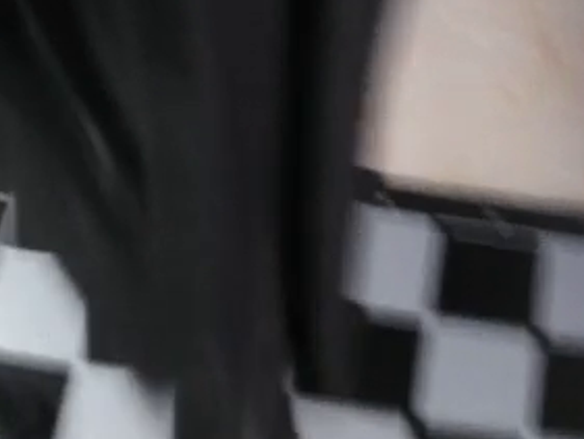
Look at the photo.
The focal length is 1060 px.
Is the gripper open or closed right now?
Can't tell, since no jaws can be clearly made out in this blurry shot.
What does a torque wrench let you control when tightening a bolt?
How much torque is applied
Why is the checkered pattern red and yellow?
It isn't; the checks are black and a pale white-grey.
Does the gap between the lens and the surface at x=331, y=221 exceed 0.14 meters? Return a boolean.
False
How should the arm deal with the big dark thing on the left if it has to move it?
Approach slowly and grip it gently, since the blur hides what it's made of and where its edges are.
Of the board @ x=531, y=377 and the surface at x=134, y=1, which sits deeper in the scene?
The board @ x=531, y=377 is more distant.
